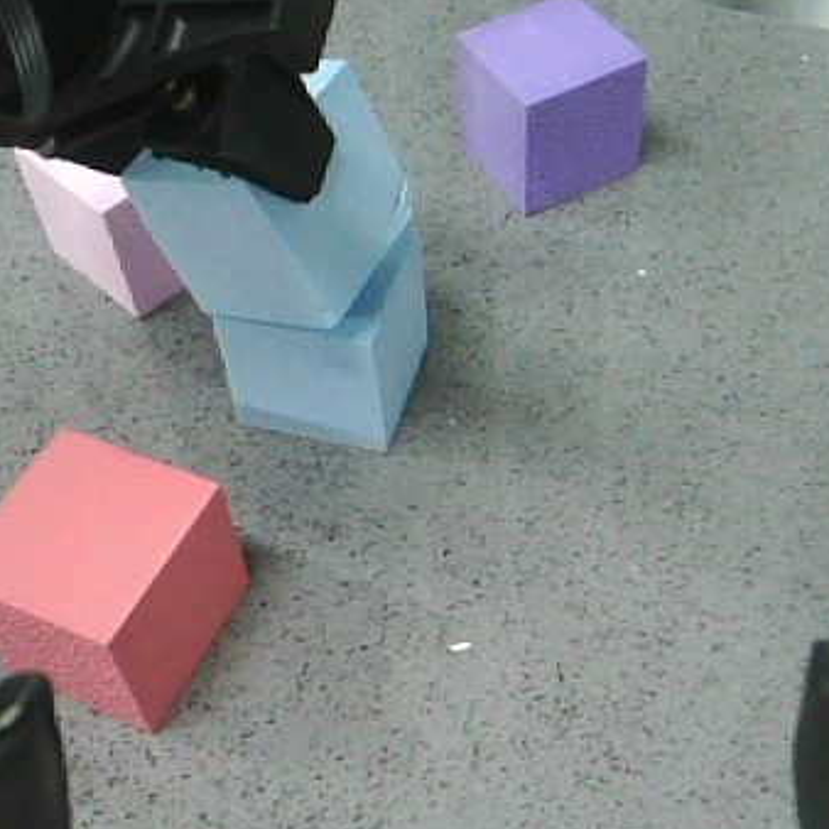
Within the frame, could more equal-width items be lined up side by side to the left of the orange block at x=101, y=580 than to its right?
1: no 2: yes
1
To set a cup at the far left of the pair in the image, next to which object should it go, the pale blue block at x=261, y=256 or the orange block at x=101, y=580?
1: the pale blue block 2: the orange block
2
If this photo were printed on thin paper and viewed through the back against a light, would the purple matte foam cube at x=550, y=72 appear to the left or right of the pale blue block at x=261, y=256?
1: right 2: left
2
